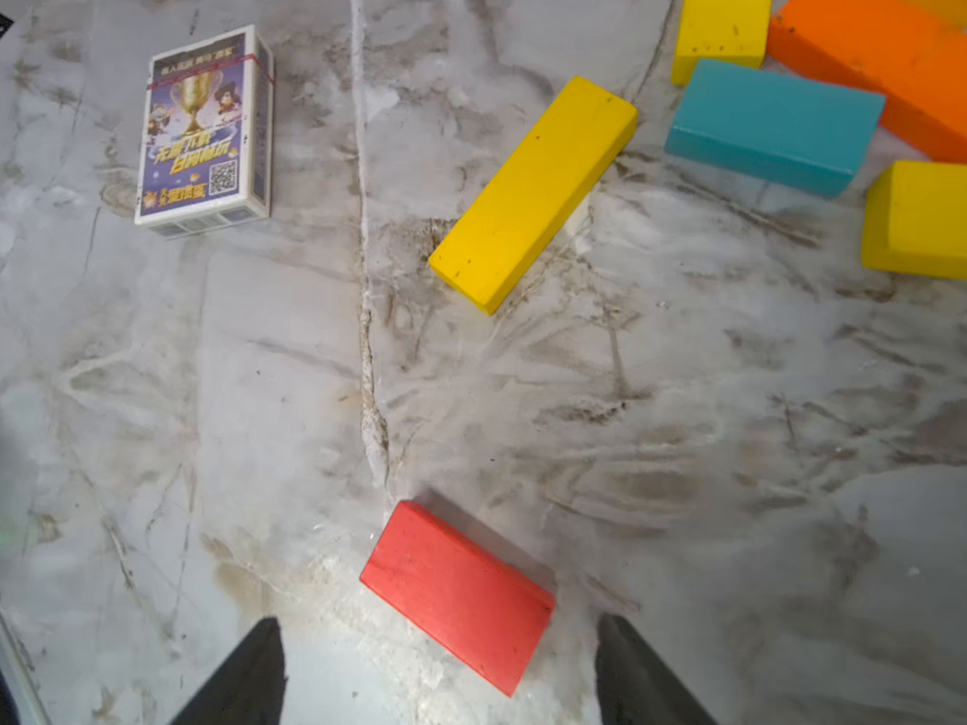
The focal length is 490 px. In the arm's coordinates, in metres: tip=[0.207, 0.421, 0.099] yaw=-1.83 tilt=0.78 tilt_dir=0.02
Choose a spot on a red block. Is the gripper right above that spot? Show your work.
Red block: pixel (458, 596)
Where the gripper would land: (497, 595)
Offset right in the picture ≈ -0.013 m
Offset up in the picture ≈ 0.000 m
Picture right, in the arm's axes = (cos(yaw), sin(yaw)) = (cos(-1.83), sin(-1.83)) = (-0.256, -0.967)
Picture up, in the arm's axes = (-sin(yaw), cos(yaw)) = (0.967, -0.256)
Move = offset right × picture right + offset up × picture up = -0.013 × (-0.256, -0.967) + 0.000 × (0.967, -0.256) = (0.003, 0.013) m
Goal = tip + move = (0.207, 0.421) + (0.003, 0.013) = (0.210, 0.434) m
Length of the move = √(0.003² + 0.013²) = 0.013 m
Lined up (within 0.02 m)? 0.013 < 0.02, so yes
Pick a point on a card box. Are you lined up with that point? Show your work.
Card box: pixel (205, 126)
Where the gripper would land: (497, 595)
Offset right in the picture ≈ -0.131 m
Offset up in the picture ≈ 0.186 m
Picture right, in the arm's axes = (cos(yaw), sin(yaw)) = (cos(-1.83), sin(-1.83)) = (-0.256, -0.967)
Picture up, in the arm's axes = (-sin(yaw), cos(yaw)) = (0.967, -0.256)
Move = offset right × picture right + offset up × picture up = -0.131 × (-0.256, -0.967) + 0.186 × (0.967, -0.256) = (0.213, 0.079) m
Goal = tip + move = (0.207, 0.421) + (0.213, 0.079) = (0.420, 0.500) m
Length of the move = √(0.213² + 0.079²) = 0.227 m
Lined up (within 0.02 m)? 0.227 ≥ 0.02, so no
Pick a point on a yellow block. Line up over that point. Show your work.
Yellow block: pixel (533, 196)
Where the gripper would land: (497, 595)
Offset right in the picture ≈ 0.017 m
Offset up in the picture ≈ 0.131 m
Picture right, in the arm's axes = (cos(yaw), sin(yaw)) = (cos(-1.83), sin(-1.83)) = (-0.256, -0.967)
Picture up, in the arm's axes = (-sin(yaw), cos(yaw)) = (0.967, -0.256)
Move = offset right × picture right + offset up × picture up = 0.017 × (-0.256, -0.967) + 0.131 × (0.967, -0.256) = (0.122, -0.050) m
Goal = tip + move = (0.207, 0.421) + (0.122, -0.050) = (0.329, 0.371) m
Length of the move = √(0.122² + (-0.050)²) = 0.132 m
Lined up already (within 0.02 m)? 0.132 ≥ 0.02, so no
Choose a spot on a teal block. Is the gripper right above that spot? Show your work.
Teal block: pixel (771, 126)
Where the gripper would land: (497, 595)
Offset right in the picture ≈ 0.098 m
Offset up in the picture ≈ 0.144 m
Picture right, in the arm's axes = (cos(yaw), sin(yaw)) = (cos(-1.83), sin(-1.83)) = (-0.256, -0.967)
Picture up, in the arm's axes = (-sin(yaw), cos(yaw)) = (0.967, -0.256)
Move = offset right × picture right + offset up × picture up = 0.098 × (-0.256, -0.967) + 0.144 × (0.967, -0.256) = (0.114, -0.132) m
Goal = tip + move = (0.207, 0.421) + (0.114, -0.132) = (0.321, 0.289) m
Length of the move = √(0.114² + (-0.132)²) = 0.174 m
Lined up (within 0.02 m)? 0.174 ≥ 0.02, so no
